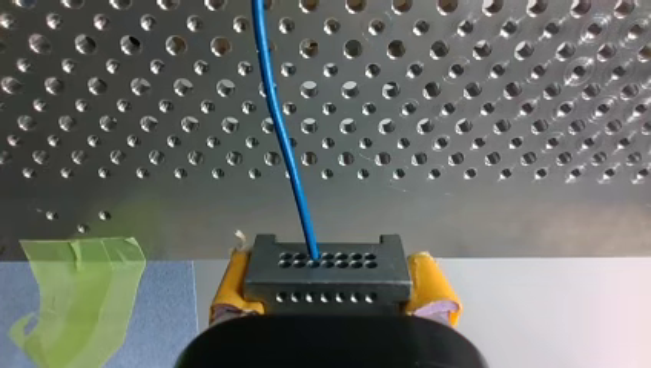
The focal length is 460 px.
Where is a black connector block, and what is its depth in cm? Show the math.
Pixel: (326, 272)
Endpoints: (246, 274), (407, 274)
Size in the image = 407 - 246 = 161 px
Actual size: about 4.1 cm
Depth = focal length * actual size / size in the image = 460 * 4.1 / 161 = 11.7 cm
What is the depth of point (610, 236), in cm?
29.7
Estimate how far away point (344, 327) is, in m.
0.090
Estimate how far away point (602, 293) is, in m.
0.674
